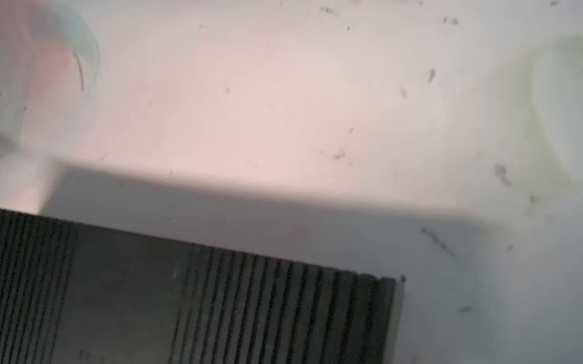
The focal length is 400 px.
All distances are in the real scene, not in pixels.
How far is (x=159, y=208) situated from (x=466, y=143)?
0.10 metres

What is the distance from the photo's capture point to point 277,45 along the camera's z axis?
0.467 feet

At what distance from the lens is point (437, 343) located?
10.3 centimetres

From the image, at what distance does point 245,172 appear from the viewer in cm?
13.3

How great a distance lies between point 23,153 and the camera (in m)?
0.17

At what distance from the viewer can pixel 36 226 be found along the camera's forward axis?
0.12 metres

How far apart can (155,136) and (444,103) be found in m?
0.10

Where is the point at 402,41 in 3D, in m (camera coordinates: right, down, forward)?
(0.031, -0.036, 0.130)

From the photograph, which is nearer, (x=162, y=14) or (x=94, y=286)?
(x=94, y=286)

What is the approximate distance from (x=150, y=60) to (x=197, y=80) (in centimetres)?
2.3

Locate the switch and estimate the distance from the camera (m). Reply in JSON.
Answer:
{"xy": [168, 349], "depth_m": 0.092}

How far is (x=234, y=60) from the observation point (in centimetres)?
14.6

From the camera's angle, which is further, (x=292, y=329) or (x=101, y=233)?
(x=101, y=233)

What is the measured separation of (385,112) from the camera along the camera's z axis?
0.411 ft

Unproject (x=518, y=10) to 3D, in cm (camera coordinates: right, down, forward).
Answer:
(5.9, -4.1, 12.3)

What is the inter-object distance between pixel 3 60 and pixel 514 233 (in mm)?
210

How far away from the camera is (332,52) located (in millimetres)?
136

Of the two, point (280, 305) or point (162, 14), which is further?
point (162, 14)
